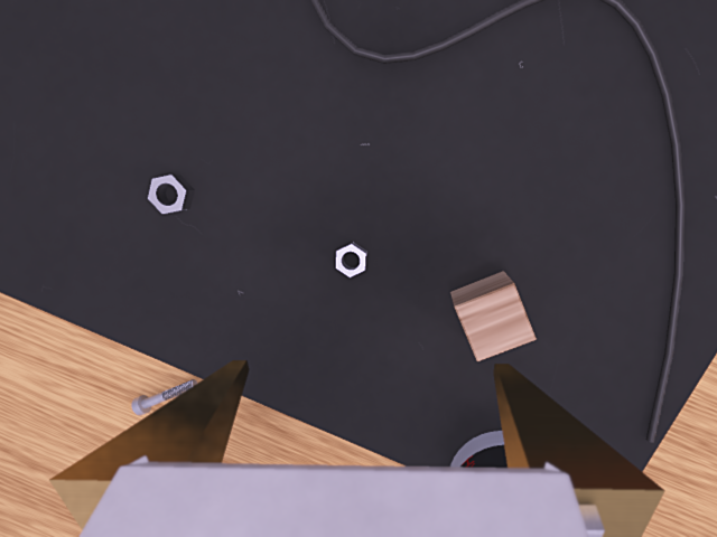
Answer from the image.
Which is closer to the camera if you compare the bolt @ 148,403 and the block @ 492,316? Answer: the block
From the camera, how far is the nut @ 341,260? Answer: 25.7 cm
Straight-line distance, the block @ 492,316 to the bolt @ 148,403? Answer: 21.2 cm
